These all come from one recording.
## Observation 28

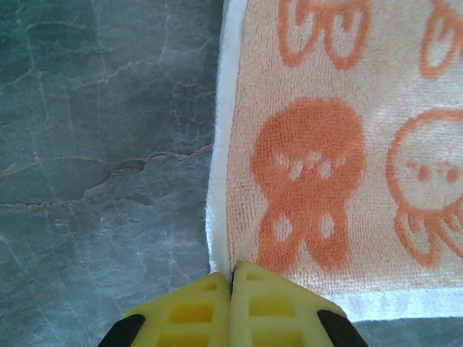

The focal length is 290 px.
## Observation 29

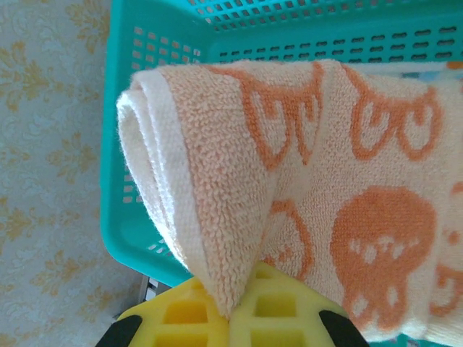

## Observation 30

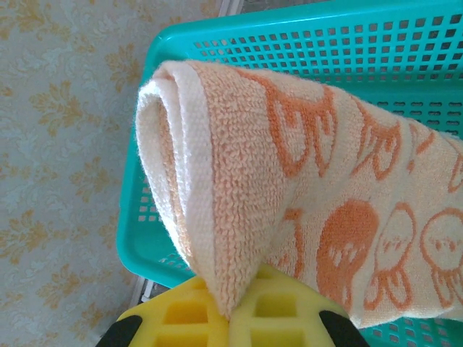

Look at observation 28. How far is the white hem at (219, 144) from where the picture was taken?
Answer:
approx. 0.108 m
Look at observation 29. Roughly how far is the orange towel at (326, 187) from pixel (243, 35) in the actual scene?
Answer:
approx. 0.237 m
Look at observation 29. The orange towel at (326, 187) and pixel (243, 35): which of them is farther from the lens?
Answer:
pixel (243, 35)
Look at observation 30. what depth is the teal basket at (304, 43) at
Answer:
approx. 0.261 m
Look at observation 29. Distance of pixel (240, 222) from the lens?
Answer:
approx. 0.071 m
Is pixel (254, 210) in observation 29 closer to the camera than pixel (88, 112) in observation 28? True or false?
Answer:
true
